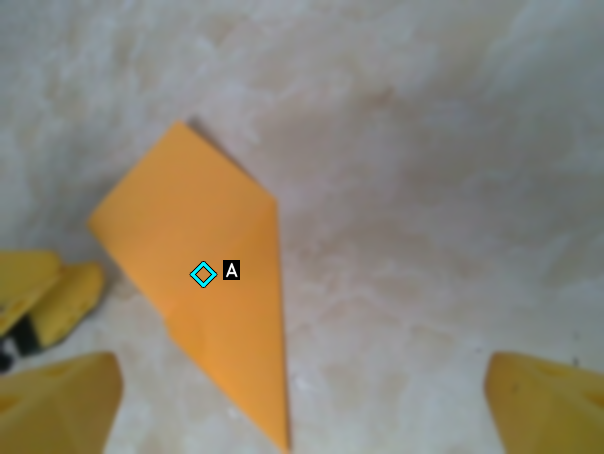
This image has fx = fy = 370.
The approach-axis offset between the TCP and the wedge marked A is 12 centimeters.
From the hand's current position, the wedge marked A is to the left.
